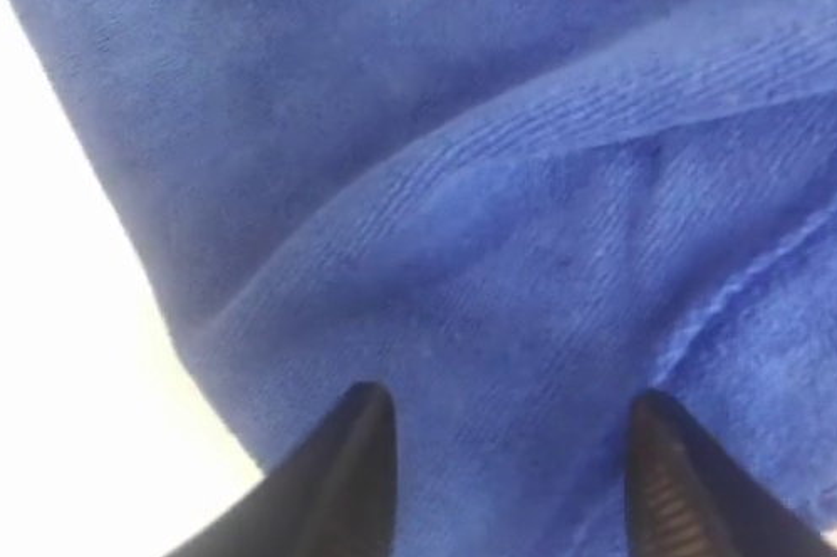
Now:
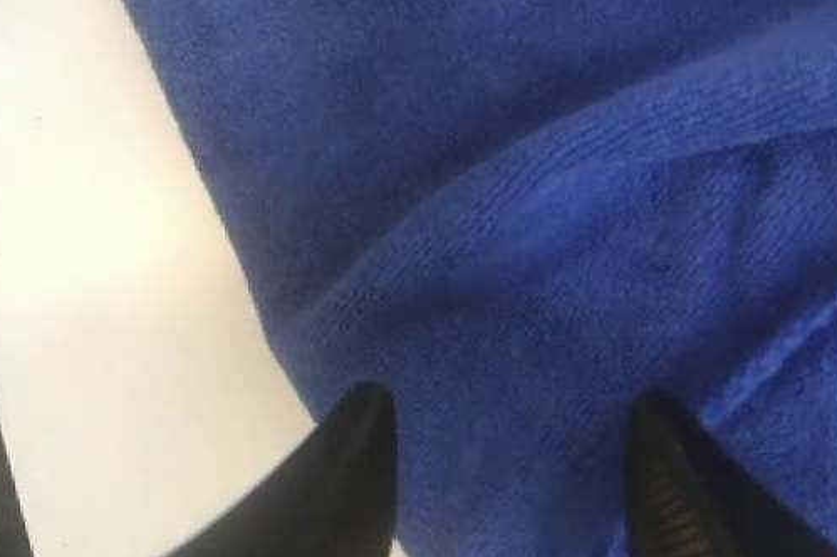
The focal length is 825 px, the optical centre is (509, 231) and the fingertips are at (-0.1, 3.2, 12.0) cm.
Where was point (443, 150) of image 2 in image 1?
[342, 152]
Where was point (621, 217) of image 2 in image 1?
[523, 214]
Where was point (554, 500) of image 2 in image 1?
[469, 497]
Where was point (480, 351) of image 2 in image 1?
[391, 352]
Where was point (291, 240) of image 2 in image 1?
[193, 249]
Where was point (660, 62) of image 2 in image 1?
[547, 60]
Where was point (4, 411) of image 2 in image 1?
out of view
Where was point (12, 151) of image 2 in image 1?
out of view
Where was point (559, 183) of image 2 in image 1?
[456, 182]
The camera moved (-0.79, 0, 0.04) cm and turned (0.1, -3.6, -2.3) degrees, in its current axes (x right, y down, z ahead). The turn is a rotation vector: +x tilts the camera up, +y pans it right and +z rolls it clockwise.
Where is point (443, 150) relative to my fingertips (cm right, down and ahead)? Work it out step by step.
Same point in image 1: (342, 152)
Lens distortion: small
Corrected for the turn = (342, 152) rotated by (-0.1, 3.6, 2.3) degrees = (399, 149)
Shift in x = 399 − 443 = -44 px
Pixels from centre = 399 − 509 = -110 px
Depth = (focal length × move right − pixels from centre × move ahead) / shift = (825 × (-0.79) − (-110) × 0.04) / (-44) = (-651.75 − (-4.4)) / (-44) = -647.35 / (-44) = 14.7 cm
Right of the camera = (x − centre x) × depth / focal length = (443 − 509) × 14.7 / 825 = -1.2 cm
Down from the camera = (y − centre y) × depth / focal length = (150 − 231) × 14.7 / 825 = -1.4 cm
From the fingertips = (right, down, depth) − fingertips = (-1.2, -1.4, 14.7) − (-0.1, 3.2, 12.0) = (-1.1, -4.6, 2.7) cm
Is that point where the fingertips would close? no
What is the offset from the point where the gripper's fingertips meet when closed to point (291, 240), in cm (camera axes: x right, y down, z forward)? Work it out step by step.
Same point in image 1: (193, 249)
Lens distortion: small
Corrected for the turn = (193, 249) rotated by (-0.1, 3.6, 2.3) degrees = (251, 239)
Shift in x = 251 − 291 = -40 px
Pixels from centre = 251 − 509 = -258 px
Depth = (focal length × move right − pixels from centre × move ahead) / shift = (825 × (-0.79) − (-258) × 0.04) / (-40) = (-651.75 − (-10.32)) / (-40) = -641.43 / (-40) = 16.0 cm
Right of the camera = (x − centre x) × depth / focal length = (291 − 509) × 16.0 / 825 = -4.2 cm
Down from the camera = (y − centre y) × depth / focal length = (240 − 231) × 16.0 / 825 = 0.2 cm
From the fingertips = (right, down, depth) − fingertips = (-4.2, 0.2, 16.0) − (-0.1, 3.2, 12.0) = (-4.1, -3.0, 4.0) cm
Is that point where the fingertips would close? no
